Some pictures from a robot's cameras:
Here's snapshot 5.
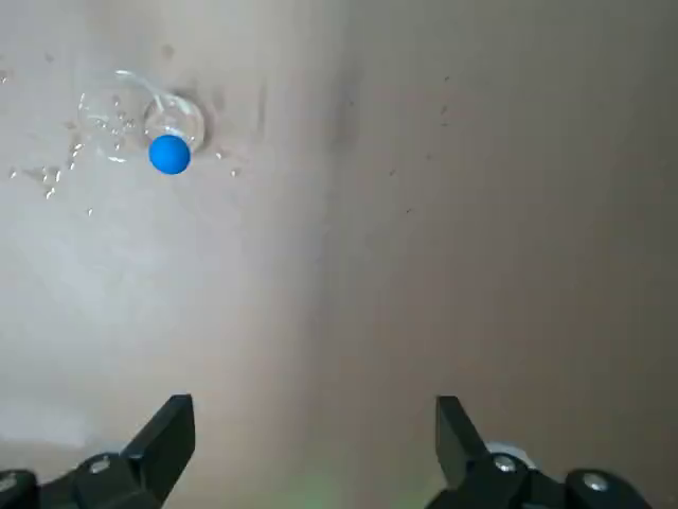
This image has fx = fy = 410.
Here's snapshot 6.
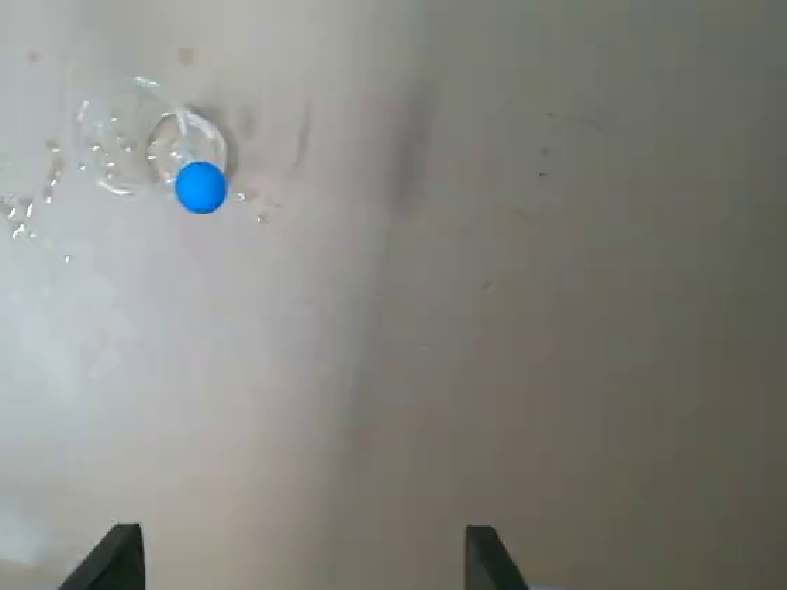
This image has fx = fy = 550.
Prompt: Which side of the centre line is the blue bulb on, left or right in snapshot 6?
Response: Left.

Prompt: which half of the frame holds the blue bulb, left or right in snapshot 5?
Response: Left.

